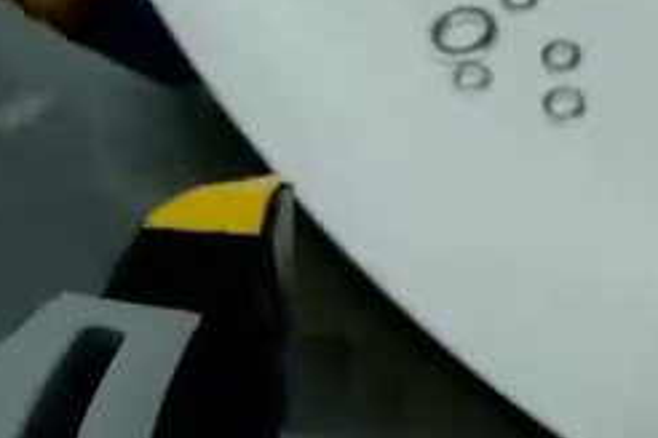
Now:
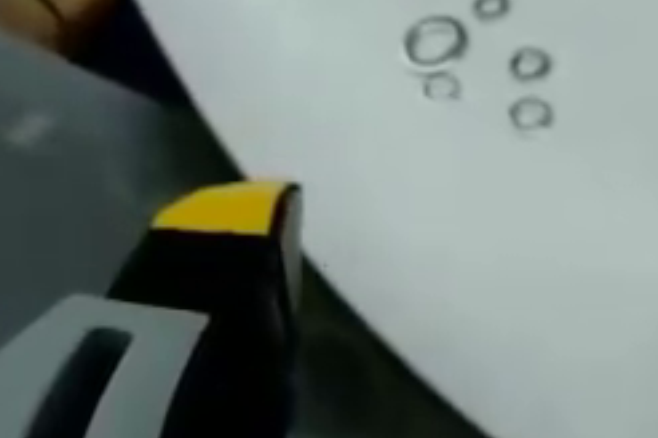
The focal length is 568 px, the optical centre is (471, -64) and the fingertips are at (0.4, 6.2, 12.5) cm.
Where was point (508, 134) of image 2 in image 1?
[541, 123]
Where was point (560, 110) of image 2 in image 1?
[590, 102]
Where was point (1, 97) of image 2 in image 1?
out of view
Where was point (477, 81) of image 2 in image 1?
[507, 71]
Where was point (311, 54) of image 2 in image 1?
[333, 41]
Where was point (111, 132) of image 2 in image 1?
[115, 114]
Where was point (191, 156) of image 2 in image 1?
[205, 138]
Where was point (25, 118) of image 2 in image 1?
[21, 98]
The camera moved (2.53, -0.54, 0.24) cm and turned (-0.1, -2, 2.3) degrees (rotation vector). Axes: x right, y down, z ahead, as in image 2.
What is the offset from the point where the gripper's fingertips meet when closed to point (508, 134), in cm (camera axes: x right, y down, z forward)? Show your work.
Match in image 1: (541, 123)
Lens distortion: small
Corrected for the turn = (541, 123) rotated by (0.1, 2, -2.3) degrees = (569, 119)
Parallax in x = 569 - 508 = 61 px
Pixels from centre = 569 - 471 = 98 px
Depth = (focal length * move right - pixels from centre * move ahead) / parallax = (568 * 2.53 - 98 * 0.24) / 61 = (1437.04 - 23.52) / 61 = 1413.52 / 61 = 23.2 cm
Right of the camera ~ 1.6 cm
Down from the camera ~ 8.5 cm
Offset = (right, down, depth) - fingertips = (1.6, 8.5, 23.2) - (0.4, 6.2, 12.5) = (1.2, 2.3, 10.7) cm
Between the fingers? no
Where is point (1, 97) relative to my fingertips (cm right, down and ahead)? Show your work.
Match in image 1: out of view, so can't triangulate
Depth ~ 21.2 cm
Right of the camera ~ -24.6 cm
Down from the camera ~ 8.4 cm
Offset = (right, down, depth) - fingertips = (-24.6, 8.4, 21.2) - (0.4, 6.2, 12.5) = (-25.0, 2.2, 8.7) cm
Between the fingers? no
